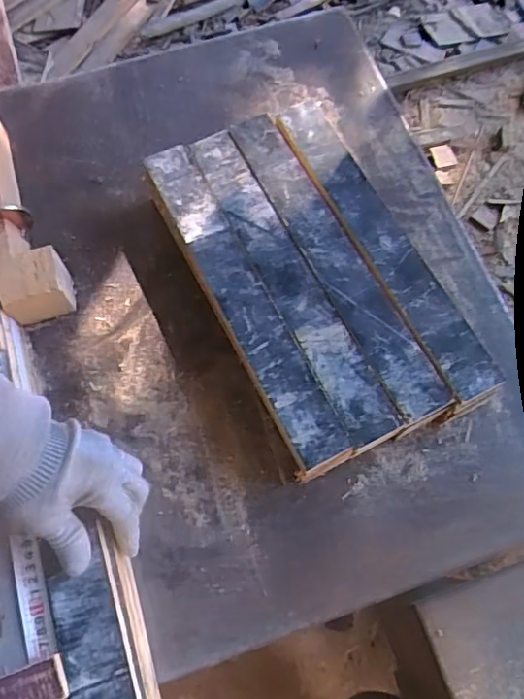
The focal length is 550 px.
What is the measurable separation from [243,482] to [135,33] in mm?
1558

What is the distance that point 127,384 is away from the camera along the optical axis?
58.0cm

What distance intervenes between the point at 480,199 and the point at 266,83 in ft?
1.05

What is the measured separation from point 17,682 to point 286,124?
0.58 metres

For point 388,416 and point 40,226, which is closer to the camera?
point 388,416

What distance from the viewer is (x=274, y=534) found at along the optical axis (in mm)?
524

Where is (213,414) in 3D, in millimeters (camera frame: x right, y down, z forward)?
(-49, 66, 568)

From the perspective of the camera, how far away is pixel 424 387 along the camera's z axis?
0.50m

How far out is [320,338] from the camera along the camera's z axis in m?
0.53

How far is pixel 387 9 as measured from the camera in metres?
1.66

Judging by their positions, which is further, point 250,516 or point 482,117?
point 482,117

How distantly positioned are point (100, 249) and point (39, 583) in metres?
0.36

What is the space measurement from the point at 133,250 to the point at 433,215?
0.35 metres

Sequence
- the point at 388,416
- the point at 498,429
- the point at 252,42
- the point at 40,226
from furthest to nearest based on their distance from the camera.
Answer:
1. the point at 252,42
2. the point at 40,226
3. the point at 498,429
4. the point at 388,416

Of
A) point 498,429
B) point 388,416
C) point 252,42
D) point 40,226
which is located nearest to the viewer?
point 388,416

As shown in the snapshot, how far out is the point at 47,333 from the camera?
602 mm

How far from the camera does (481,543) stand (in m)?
0.52

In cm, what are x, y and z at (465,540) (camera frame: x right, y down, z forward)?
(19.0, 17.8, 51.6)

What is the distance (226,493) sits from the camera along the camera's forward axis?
0.54 metres

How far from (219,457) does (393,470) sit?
172 mm

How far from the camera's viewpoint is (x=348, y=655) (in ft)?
3.12

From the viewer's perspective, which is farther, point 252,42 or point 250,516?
point 252,42

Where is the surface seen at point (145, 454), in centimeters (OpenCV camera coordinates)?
(-11.7, 10.6, 55.4)
